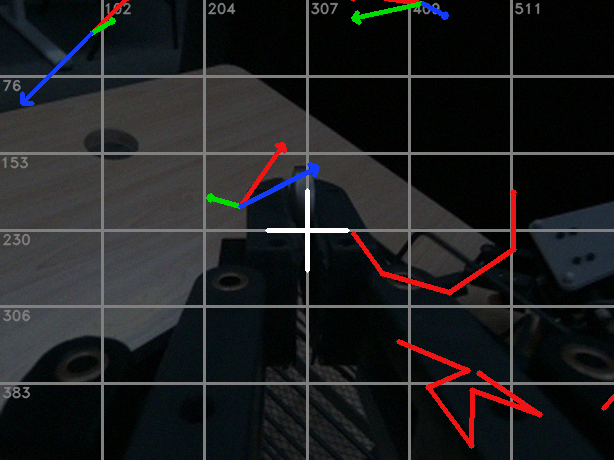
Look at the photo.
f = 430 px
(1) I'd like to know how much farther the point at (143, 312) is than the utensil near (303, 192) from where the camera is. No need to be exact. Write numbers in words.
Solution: Eighteen centimetres
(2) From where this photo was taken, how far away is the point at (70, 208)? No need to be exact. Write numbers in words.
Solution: Thirty-three centimetres
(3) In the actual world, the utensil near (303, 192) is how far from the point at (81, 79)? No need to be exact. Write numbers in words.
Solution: One hundred seventy-seven centimetres
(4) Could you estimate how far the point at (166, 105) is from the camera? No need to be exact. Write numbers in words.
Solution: Forty-seven centimetres
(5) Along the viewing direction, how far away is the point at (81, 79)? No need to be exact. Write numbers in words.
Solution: One hundred fifty-five centimetres
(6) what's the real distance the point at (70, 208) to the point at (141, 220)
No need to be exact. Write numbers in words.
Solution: Six centimetres
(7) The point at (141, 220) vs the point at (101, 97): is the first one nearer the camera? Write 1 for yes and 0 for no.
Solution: 1
